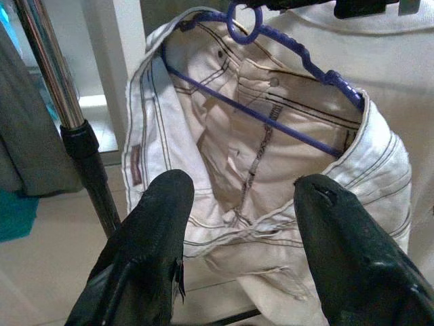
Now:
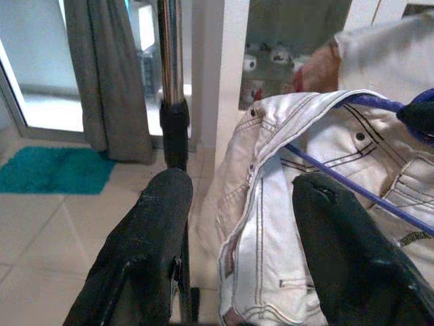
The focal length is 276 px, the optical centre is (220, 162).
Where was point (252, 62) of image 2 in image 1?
hidden
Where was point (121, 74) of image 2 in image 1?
[16, 100]
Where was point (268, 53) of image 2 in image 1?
hidden
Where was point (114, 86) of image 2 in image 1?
[13, 115]
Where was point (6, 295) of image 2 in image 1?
out of view
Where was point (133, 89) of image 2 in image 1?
[36, 115]
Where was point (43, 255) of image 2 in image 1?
out of view
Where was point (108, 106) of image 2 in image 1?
[11, 138]
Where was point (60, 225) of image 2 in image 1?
out of view
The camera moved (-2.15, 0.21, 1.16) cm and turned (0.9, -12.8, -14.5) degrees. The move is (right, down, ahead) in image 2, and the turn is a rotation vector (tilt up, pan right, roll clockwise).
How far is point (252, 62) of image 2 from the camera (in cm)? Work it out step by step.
Match in image 1: hidden, so can't triangulate
Depth ≈ 81.6 cm
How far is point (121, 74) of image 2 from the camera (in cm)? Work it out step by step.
Match in image 1: (16, 100)
Lens distortion: small
Without the rotation = (16, 100) rotated by (-0.9, 12.8, 14.5) degrees = (117, 75)
Disparity in x = 117 − 121 = -4 px, too small to triangulate
Depth ≈ 99.3 cm
